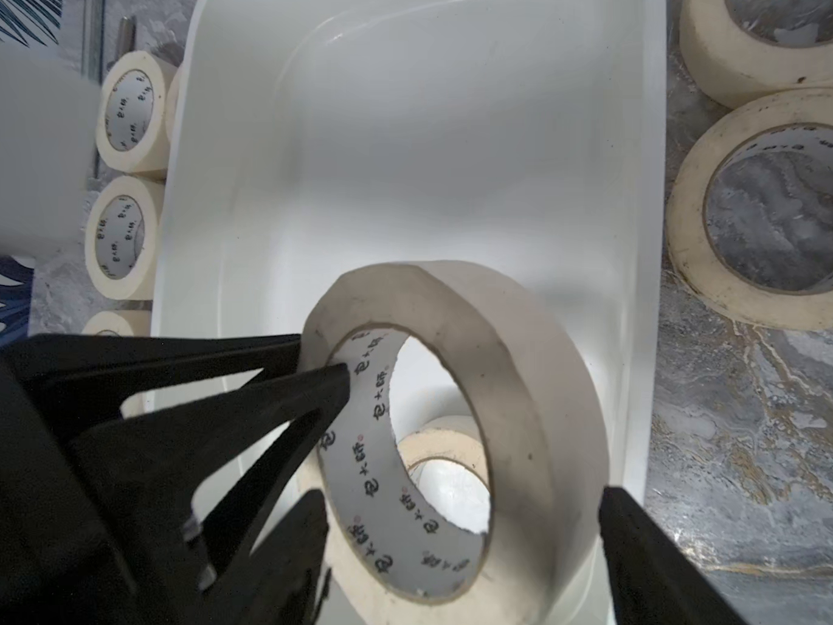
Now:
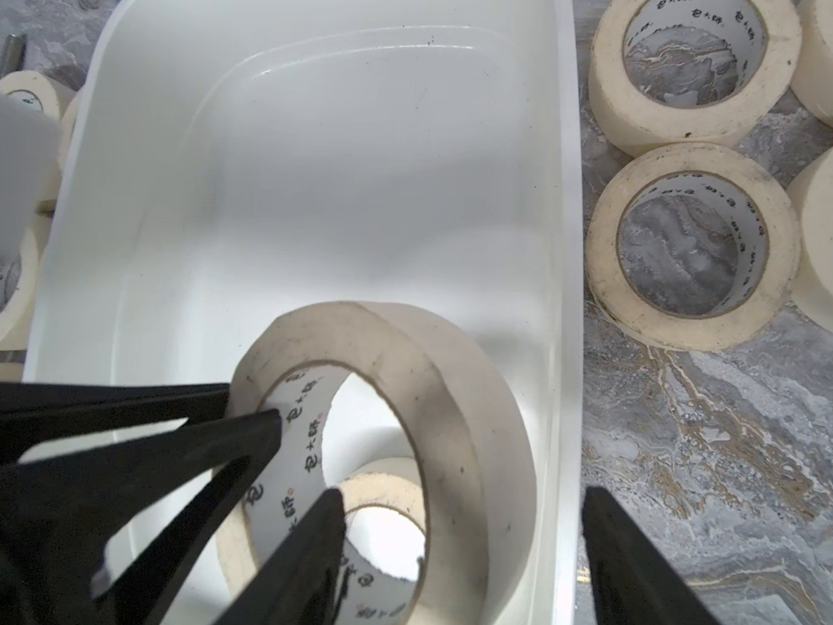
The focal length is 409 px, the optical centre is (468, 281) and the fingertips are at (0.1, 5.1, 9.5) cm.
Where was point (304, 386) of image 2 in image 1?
[369, 342]
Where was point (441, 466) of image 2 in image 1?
[500, 443]
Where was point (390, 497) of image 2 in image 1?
[457, 452]
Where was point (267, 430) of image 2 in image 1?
[335, 386]
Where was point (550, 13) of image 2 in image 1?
out of view
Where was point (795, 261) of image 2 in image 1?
out of view
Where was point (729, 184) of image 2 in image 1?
out of view
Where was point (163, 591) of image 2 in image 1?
[248, 530]
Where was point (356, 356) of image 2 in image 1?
[418, 322]
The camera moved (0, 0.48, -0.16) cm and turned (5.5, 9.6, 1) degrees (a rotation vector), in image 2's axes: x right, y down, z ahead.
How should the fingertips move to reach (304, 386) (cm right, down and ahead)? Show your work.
Match in image 1: (369, 342)
Lens distortion: small, but non-square pixels can throw off triangulation
Depth by eye ≈ 15.6 cm
Right of the camera ≈ -6.2 cm
Down from the camera ≈ 3.7 cm
Offset = (right, down, depth) - fingertips = (-6.2, 3.7, 15.6) - (0.1, 5.1, 9.5) = (-6.3, -1.4, 6.1) cm
Between the fingers? no
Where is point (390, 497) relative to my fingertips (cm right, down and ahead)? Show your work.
Match in image 1: (457, 452)
Lens distortion: small
Corrected for the turn = (457, 452) rotated by (-5.5, -9.6, -1) degrees = (389, 505)
Shift in y = 505 - 497 = 8 px, too small to triangulate
Depth by eye ≈ 25.3 cm
Right of the camera ≈ -4.8 cm
Down from the camera ≈ 12.4 cm
Offset = (right, down, depth) - fingertips = (-4.8, 12.4, 25.3) - (0.1, 5.1, 9.5) = (-4.9, 7.3, 15.8) cm
Between the fingers? no
